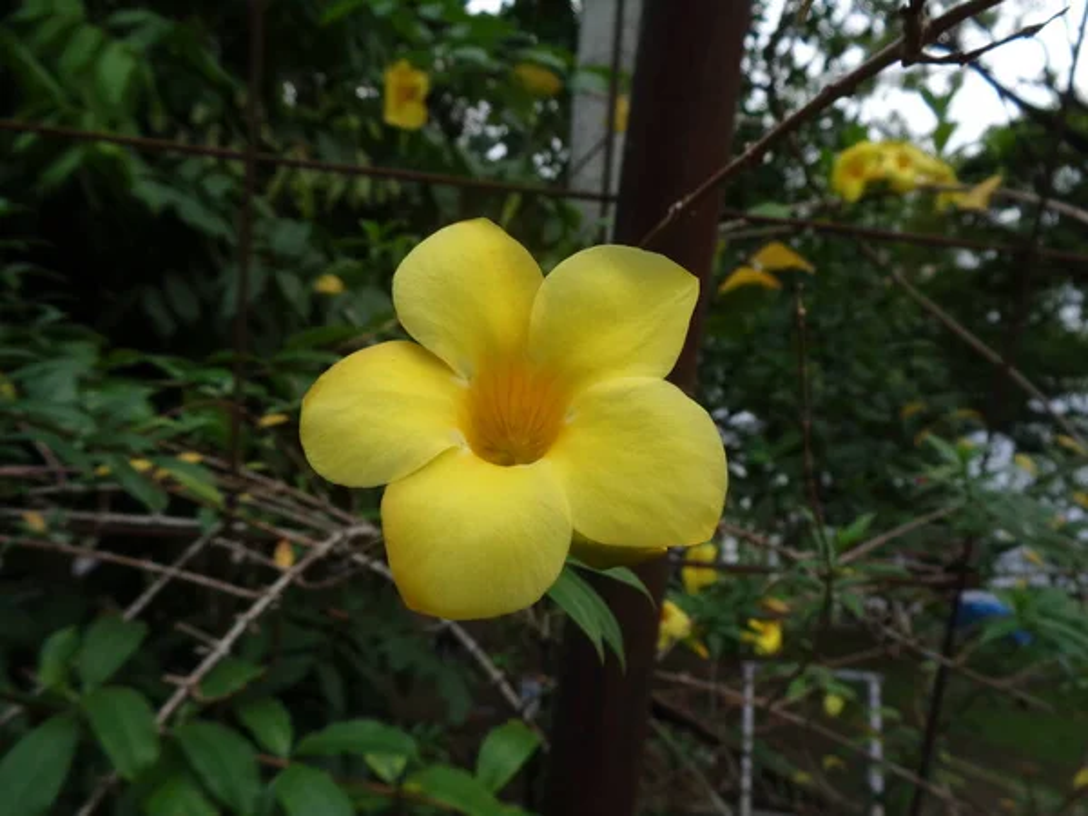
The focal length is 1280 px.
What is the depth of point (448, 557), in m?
0.222
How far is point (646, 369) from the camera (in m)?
0.248
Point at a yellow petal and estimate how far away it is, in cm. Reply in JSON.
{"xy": [476, 535], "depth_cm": 22.4}
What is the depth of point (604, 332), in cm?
25.1
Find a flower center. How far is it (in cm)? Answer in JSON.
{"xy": [514, 414], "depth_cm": 27.6}
